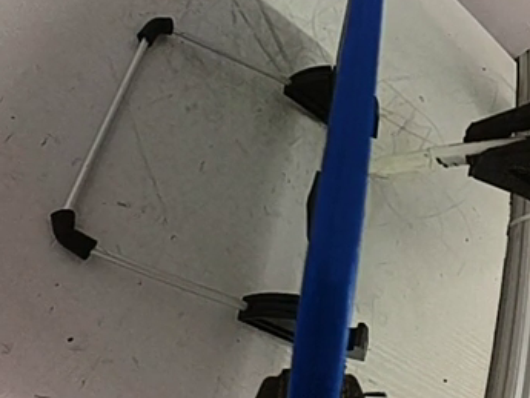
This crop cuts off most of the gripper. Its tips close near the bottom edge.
Input: In the gripper frame, how far must I translate up or down so I'm aligned with the blue strip at (318, 344)?
A) up 3.8 centimeters
B) down 3.8 centimeters
Output: A)
